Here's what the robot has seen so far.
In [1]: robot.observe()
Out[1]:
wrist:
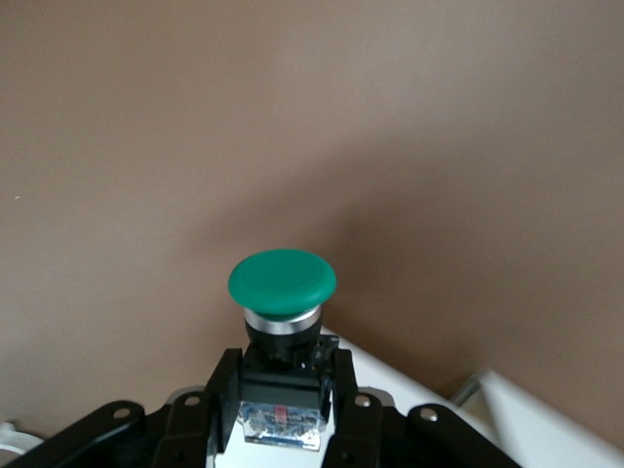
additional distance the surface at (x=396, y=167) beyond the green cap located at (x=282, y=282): 21.3 centimeters
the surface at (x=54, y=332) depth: 48.5 centimeters
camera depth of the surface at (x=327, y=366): 14.2 centimeters
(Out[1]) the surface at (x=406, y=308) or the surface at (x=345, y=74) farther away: the surface at (x=406, y=308)
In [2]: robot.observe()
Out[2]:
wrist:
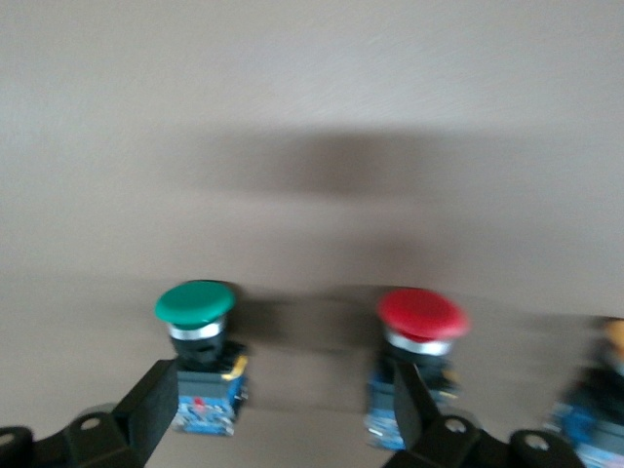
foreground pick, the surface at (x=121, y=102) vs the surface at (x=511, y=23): the surface at (x=511, y=23)
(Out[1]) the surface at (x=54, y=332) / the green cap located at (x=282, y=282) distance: 49.4 centimeters
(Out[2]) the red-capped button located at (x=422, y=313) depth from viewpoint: 16.9 centimeters
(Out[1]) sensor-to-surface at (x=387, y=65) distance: 32.0 centimeters
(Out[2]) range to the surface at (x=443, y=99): 16.7 centimeters
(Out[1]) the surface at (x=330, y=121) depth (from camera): 34.3 centimeters
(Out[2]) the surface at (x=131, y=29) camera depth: 17.6 centimeters
